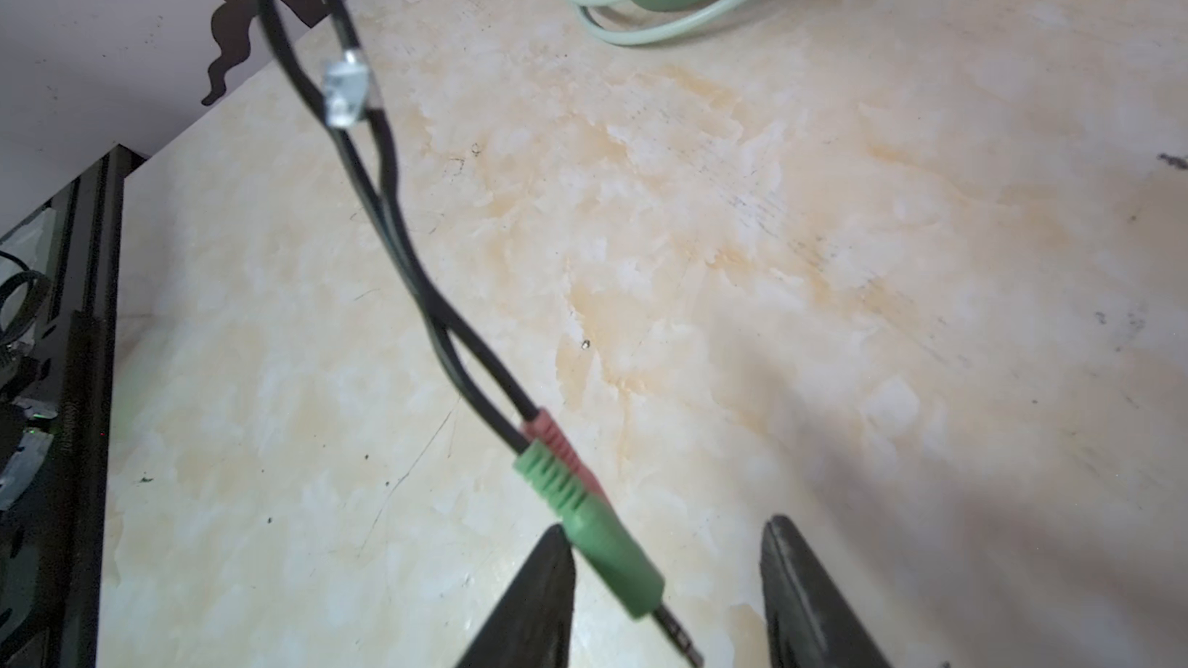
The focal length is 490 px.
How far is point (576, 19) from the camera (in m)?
0.30
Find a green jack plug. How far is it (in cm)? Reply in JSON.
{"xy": [608, 547], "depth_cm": 9.0}
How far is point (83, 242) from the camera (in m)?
0.38
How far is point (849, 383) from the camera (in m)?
0.16
